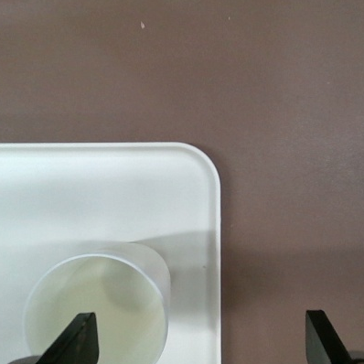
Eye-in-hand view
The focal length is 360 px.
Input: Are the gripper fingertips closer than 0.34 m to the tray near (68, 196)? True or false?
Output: true
